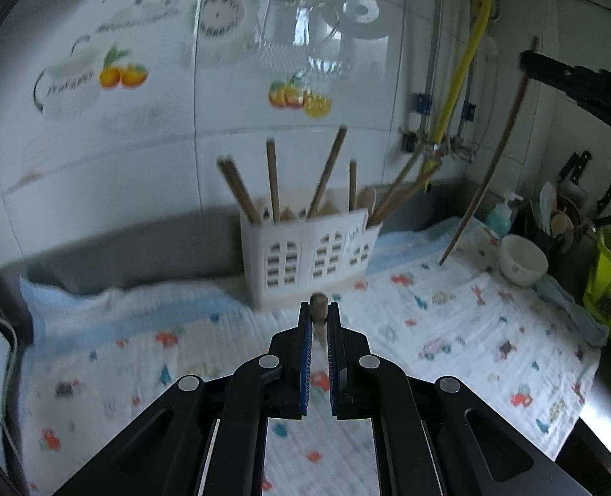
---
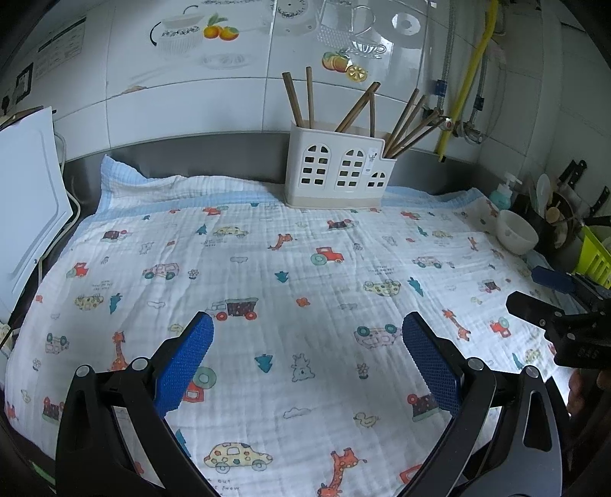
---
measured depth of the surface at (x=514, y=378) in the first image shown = 24.2 cm.
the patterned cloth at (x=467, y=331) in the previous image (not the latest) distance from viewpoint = 32.5 cm.
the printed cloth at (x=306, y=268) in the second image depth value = 29.2 cm.
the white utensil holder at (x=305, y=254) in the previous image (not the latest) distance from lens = 31.6 cm.
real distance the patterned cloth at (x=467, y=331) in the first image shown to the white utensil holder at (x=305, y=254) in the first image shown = 26.9 cm.
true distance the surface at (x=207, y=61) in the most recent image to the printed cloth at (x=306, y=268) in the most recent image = 39.7 cm.
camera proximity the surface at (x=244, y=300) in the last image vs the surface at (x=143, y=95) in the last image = The surface at (x=244, y=300) in the last image.
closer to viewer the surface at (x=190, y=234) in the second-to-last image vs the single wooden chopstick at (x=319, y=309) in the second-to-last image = The single wooden chopstick at (x=319, y=309) in the second-to-last image.
